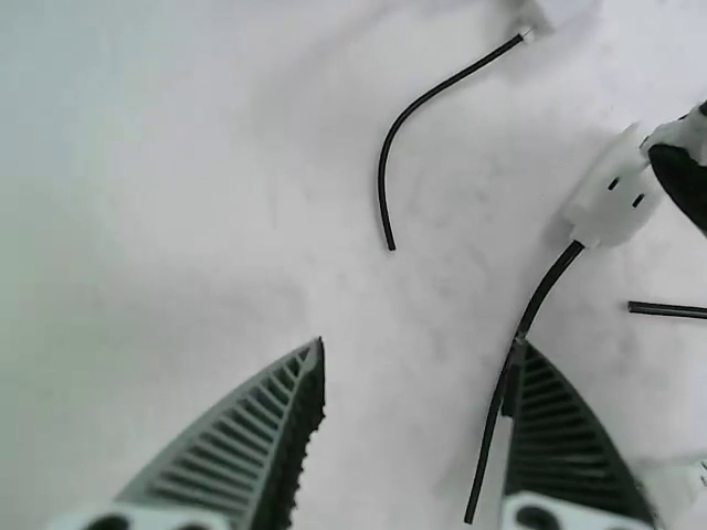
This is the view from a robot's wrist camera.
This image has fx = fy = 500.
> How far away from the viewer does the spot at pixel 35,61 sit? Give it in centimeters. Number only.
24.6
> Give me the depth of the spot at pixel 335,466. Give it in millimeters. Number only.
223
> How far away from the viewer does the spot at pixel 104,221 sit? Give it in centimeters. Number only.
23.9
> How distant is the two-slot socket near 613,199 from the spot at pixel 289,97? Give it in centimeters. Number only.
14.8
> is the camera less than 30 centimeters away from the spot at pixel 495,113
Yes.
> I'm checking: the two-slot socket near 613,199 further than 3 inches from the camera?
Yes.
